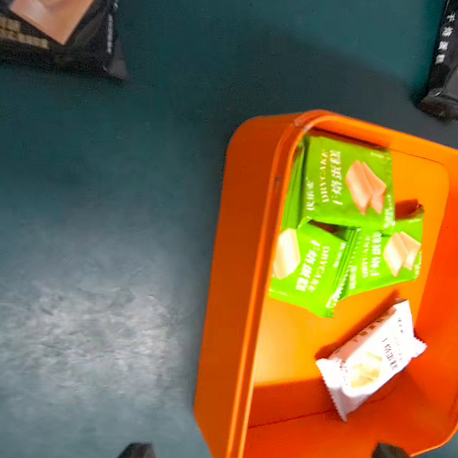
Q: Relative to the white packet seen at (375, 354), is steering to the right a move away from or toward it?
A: toward
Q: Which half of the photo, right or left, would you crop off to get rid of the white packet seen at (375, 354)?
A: right
